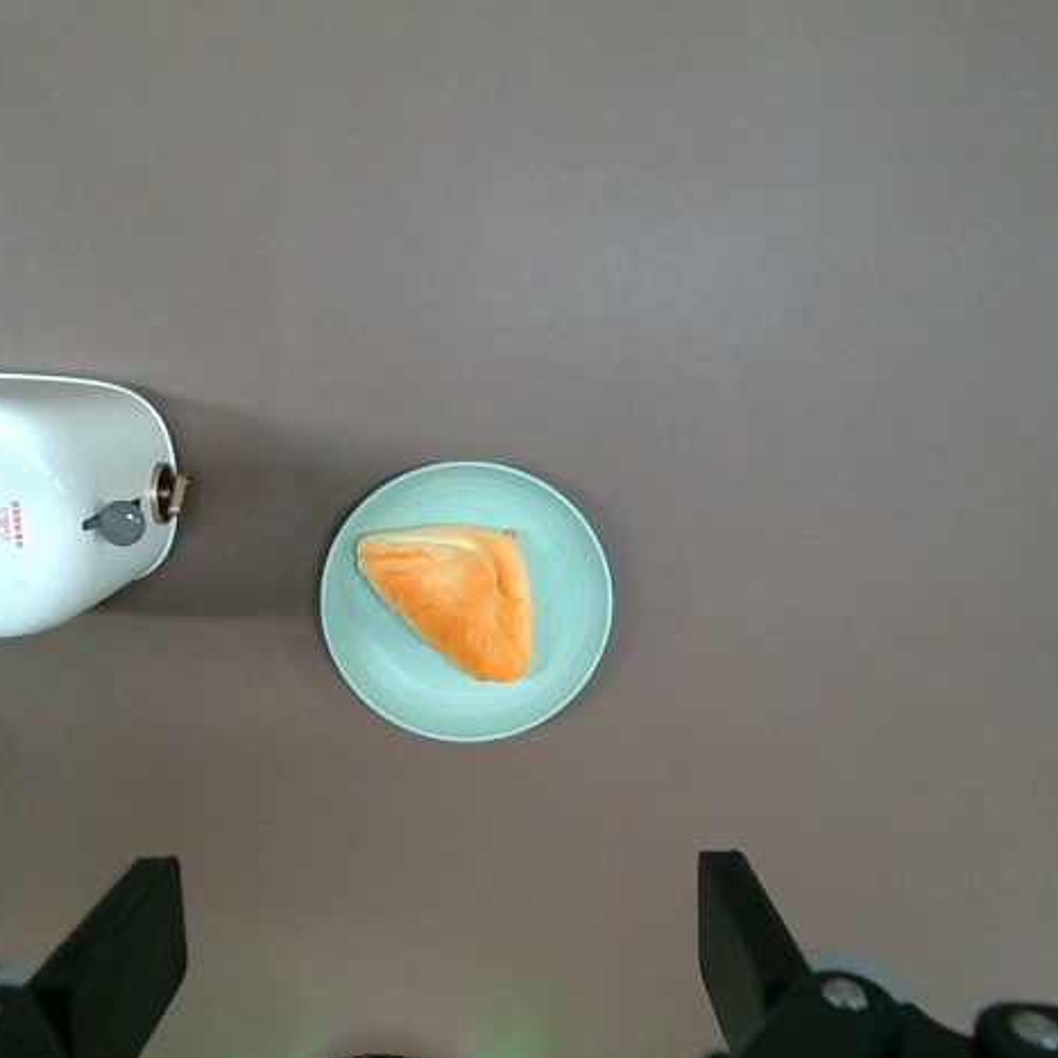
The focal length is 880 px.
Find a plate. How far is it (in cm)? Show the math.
Pixel: (562, 658)
Edge pixels: (320, 602), (615, 602)
Size in pixels = 615 - 320 = 295 px
Real size ≈ 20.0 cm
Depth = focal length * real size / size in pixels = 880 * 20.0 / 295 = 59.7 cm
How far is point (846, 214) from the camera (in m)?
0.562
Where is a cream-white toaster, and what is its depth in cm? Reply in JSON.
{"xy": [21, 581], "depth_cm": 44.1}
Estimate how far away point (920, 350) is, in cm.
58.2
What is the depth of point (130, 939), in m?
0.118
